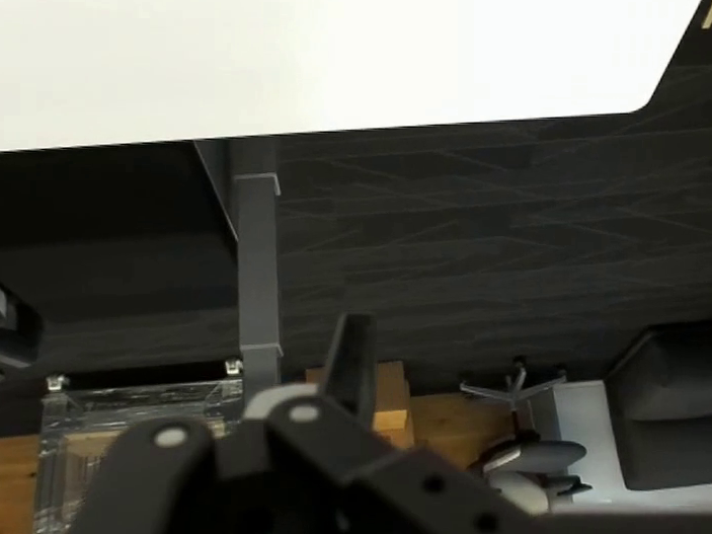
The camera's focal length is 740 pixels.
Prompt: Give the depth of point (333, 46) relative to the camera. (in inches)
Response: It's roughly 23.7 inches from the lens.

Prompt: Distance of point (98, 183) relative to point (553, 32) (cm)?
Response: I get 70.1 centimetres.

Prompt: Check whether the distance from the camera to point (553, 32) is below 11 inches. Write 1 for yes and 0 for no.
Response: 0

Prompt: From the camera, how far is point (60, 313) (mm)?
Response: The camera is 1491 millimetres from point (60, 313).

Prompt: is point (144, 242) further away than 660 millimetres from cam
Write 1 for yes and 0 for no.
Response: 1

